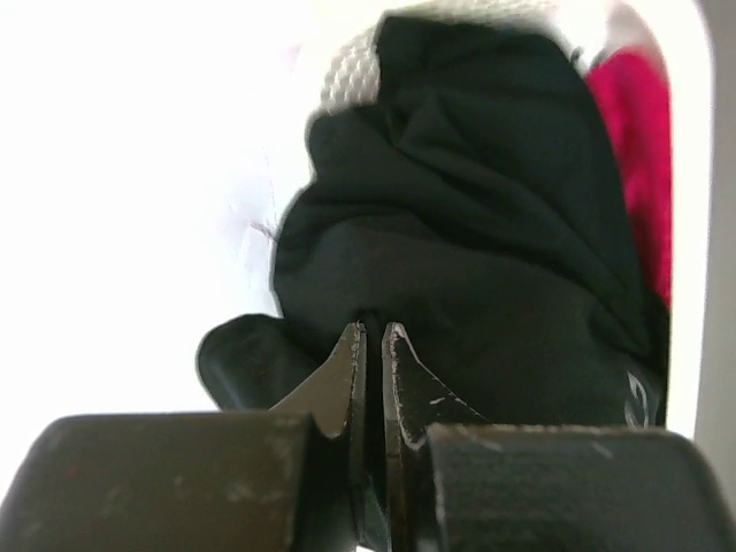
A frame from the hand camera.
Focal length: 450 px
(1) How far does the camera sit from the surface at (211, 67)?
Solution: It's roughly 11.0 in from the lens.
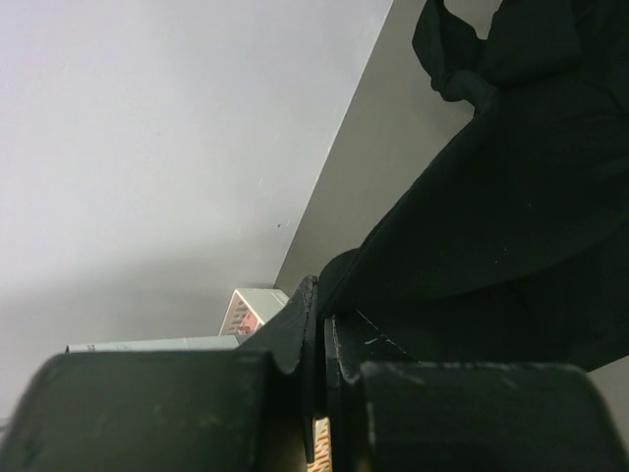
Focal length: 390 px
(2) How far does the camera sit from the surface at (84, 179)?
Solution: It's roughly 16.8 in from the lens.
